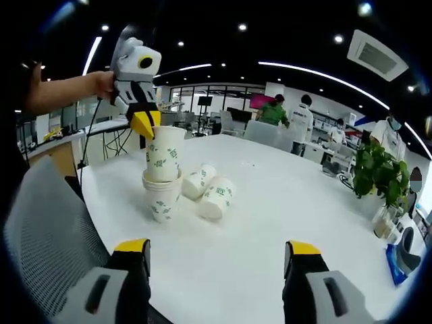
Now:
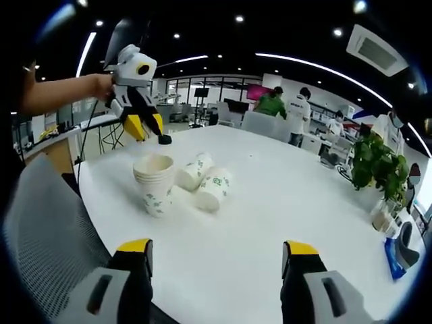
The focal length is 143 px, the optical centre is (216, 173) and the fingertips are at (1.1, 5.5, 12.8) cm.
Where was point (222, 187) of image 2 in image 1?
[225, 196]
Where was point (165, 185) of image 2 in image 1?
[170, 193]
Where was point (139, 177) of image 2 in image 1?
[146, 183]
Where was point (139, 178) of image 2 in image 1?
[146, 184]
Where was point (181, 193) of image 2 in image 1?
[184, 201]
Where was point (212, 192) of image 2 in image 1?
[216, 202]
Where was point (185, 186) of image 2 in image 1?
[188, 195]
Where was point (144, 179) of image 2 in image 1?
[151, 186]
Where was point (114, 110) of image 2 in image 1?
[119, 108]
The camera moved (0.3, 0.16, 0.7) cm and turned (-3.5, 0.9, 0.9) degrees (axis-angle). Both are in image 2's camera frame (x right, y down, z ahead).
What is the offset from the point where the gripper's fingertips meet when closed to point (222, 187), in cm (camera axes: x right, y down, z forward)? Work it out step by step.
Same point in image 1: (225, 196)
Lens distortion: small
With the camera's turn undone = (225, 196) rotated by (3.5, -0.9, -0.9) degrees = (223, 187)
Shift in x = 223 - 222 = 1 px, too small to triangulate
Depth by eye ≈ 28.1 cm
Right of the camera = (x - centre x) · depth / focal length = (222 - 216) · 28.1 / 143 = 1.2 cm
Down from the camera = (y - centre y) · depth / focal length = (187 - 173) · 28.1 / 143 = 2.8 cm
Offset = (right, down, depth) - fingertips = (1.2, 2.8, 28.1) - (1.1, 5.5, 12.8) = (0.1, -2.7, 15.3) cm
Is that point where the fingertips would close? no
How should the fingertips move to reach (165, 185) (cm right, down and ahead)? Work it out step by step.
Same point in image 1: (170, 193)
Lens distortion: small
With the camera's turn undone = (170, 193) rotated by (3.5, -0.9, -0.9) degrees = (168, 185)
Shift in x = 168 - 165 = 3 px, too small to triangulate
Depth by eye ≈ 22.1 cm
Right of the camera ≈ -8.3 cm
Down from the camera ≈ 1.9 cm
Offset = (right, down, depth) - fingertips = (-8.3, 1.9, 22.1) - (1.1, 5.5, 12.8) = (-9.4, -3.6, 9.3) cm
Is that point where the fingertips would close? no
